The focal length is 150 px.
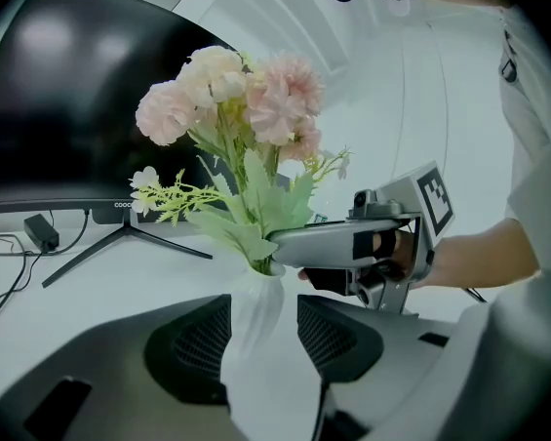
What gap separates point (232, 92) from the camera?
8.4 centimetres

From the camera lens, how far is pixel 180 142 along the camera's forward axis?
0.736 ft

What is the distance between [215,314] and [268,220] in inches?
2.92

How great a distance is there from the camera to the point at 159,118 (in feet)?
0.203

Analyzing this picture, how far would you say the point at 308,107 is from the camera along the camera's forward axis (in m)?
0.094

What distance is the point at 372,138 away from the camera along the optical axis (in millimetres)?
791

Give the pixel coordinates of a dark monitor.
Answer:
[51,106]

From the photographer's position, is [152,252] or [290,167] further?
[290,167]

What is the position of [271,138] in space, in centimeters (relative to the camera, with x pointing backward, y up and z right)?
(-11.2, 6.7, -0.3)

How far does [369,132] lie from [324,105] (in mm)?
384

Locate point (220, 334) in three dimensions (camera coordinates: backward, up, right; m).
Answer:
(-0.078, -0.075, -0.035)

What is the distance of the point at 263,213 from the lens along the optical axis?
0.109 m

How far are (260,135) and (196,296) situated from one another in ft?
0.788

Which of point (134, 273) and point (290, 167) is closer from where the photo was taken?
point (134, 273)

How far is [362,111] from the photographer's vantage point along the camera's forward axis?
31.40 inches

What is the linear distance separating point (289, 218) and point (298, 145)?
75mm

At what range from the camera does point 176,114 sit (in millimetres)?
65
